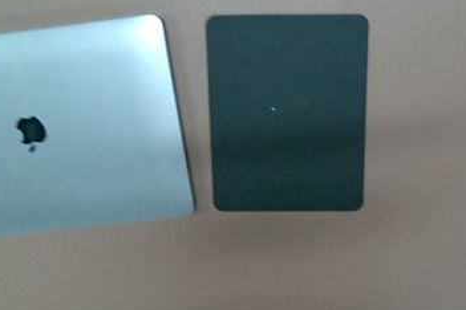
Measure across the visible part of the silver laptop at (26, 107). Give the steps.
True size: about 21.2 cm
Edges: (17, 32), (42, 230)
Apparent size = sqrt((42 - 17)^2 + (230 - 32)^2) = 200 px
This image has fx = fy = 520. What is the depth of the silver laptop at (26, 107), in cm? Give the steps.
Depth = focal length * true size / apparent size = 520 * 21.2 / 200 = 55.1 cm
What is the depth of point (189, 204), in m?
0.555
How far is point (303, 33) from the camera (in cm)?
51.4
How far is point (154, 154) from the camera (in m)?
0.541
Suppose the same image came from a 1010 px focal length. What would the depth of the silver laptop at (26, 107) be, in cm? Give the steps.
Depth = focal length * true size / apparent size = 1010 * 21.2 / 200 = 107.1 cm
